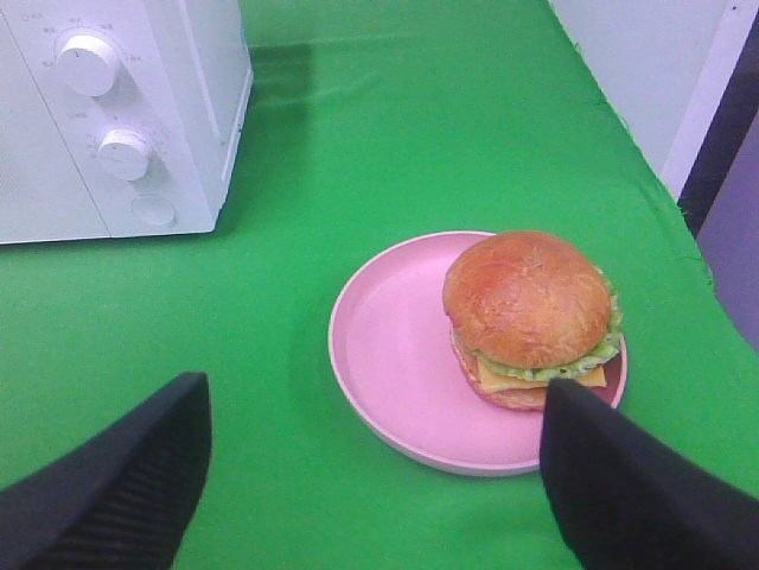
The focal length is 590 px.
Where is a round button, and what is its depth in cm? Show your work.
Location: (88, 64)
Opposite edges: (75, 90), (100, 39)
Size in pixels = sqrt((100 - 75)^2 + (90 - 39)^2) = 57 px
Actual size: about 3.9 cm
Depth = focal length * actual size / size in pixels = 590 * 3.9 / 57 = 40.4 cm
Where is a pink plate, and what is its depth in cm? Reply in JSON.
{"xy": [394, 361], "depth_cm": 43.4}
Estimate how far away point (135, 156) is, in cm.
45.1
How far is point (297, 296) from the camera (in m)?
0.486
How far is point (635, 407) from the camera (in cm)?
40.2
